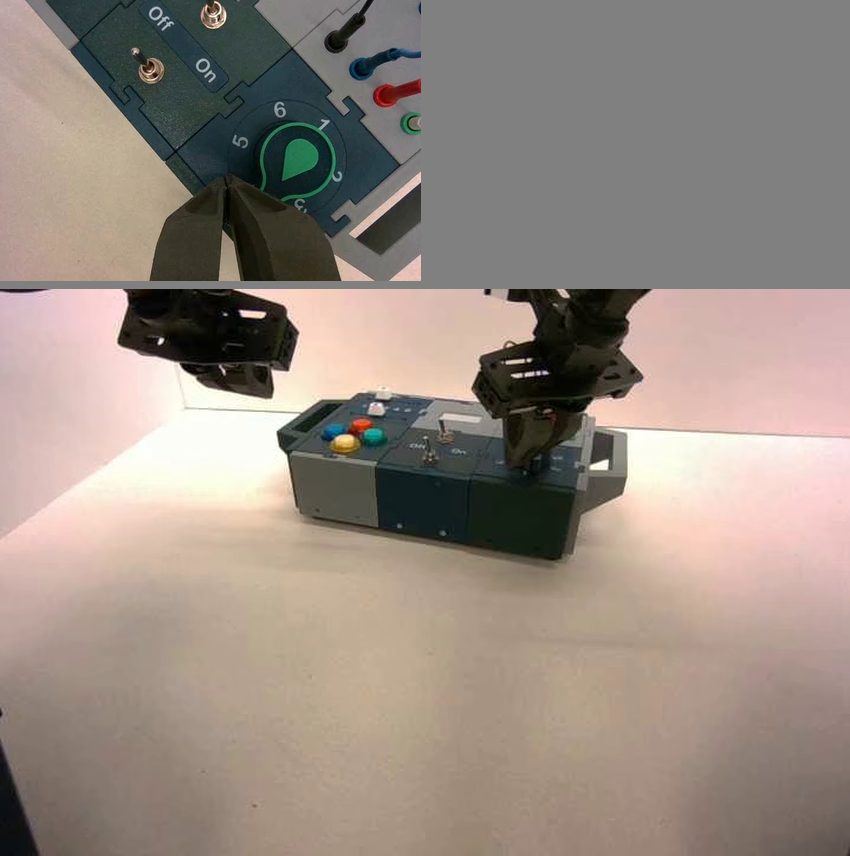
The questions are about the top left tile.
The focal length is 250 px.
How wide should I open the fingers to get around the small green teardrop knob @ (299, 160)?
4.1 centimeters
